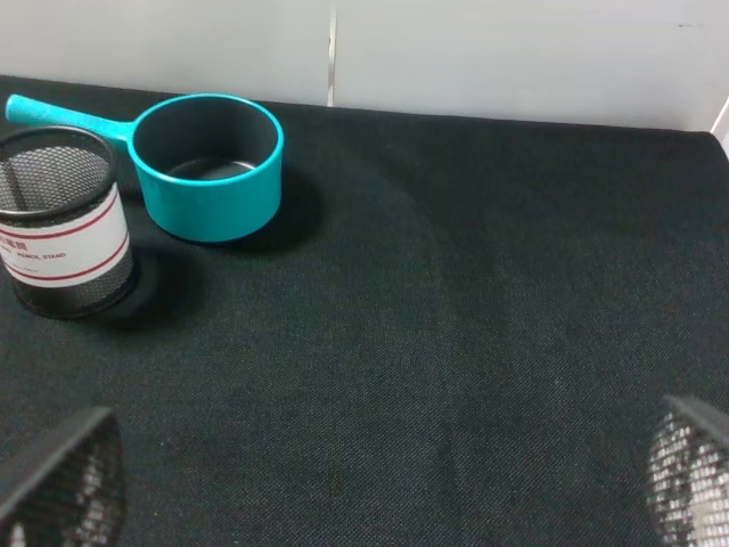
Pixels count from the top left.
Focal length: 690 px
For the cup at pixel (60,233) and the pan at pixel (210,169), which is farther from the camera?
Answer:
The pan
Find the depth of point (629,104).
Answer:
About 26.1 inches
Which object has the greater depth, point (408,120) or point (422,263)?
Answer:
Point (408,120)
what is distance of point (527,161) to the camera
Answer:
About 24.5 inches
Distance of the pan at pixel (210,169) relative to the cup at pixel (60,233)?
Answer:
About 7.2 inches
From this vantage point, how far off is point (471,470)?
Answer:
About 16.3 inches
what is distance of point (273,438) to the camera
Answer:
About 16.4 inches
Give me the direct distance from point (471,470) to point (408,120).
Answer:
About 13.9 inches
